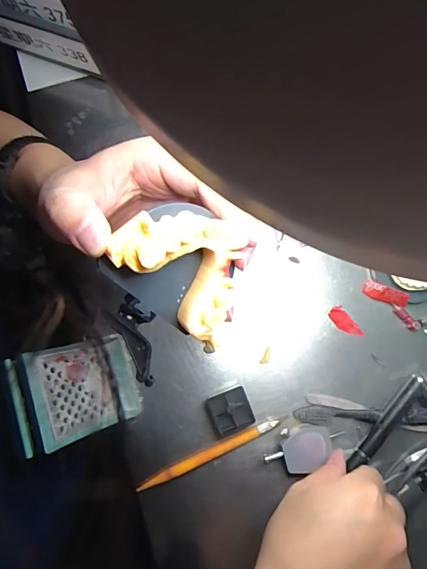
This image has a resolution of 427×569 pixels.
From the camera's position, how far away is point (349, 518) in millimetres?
229

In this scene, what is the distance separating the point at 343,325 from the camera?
1.195ft

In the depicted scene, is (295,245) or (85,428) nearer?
(85,428)

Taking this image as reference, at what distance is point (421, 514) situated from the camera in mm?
335

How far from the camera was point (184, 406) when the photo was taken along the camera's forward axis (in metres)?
0.350

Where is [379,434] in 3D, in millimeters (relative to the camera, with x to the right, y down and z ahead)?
(140, 127, 327)

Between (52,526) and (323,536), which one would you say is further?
(52,526)

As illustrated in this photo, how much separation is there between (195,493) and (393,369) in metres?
0.212

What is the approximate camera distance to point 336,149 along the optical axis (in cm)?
8.8

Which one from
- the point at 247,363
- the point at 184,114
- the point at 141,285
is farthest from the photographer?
the point at 247,363

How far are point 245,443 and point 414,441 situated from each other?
0.498 ft

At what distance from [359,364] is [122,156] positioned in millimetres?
280

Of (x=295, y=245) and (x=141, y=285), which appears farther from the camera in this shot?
(x=295, y=245)

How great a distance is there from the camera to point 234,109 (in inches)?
3.24

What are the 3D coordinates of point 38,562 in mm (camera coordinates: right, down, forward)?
(-140, 222, 308)

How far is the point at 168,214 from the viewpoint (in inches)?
7.43

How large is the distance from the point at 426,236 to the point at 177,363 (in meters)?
0.280

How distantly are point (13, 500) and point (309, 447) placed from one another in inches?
9.81

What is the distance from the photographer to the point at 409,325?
363 millimetres

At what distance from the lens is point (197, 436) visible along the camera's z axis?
0.344 meters

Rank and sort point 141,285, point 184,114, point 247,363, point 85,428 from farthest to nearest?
point 247,363, point 85,428, point 141,285, point 184,114

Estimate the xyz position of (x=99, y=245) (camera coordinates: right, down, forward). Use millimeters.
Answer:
(-51, -18, 172)

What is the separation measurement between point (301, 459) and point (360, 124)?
308mm
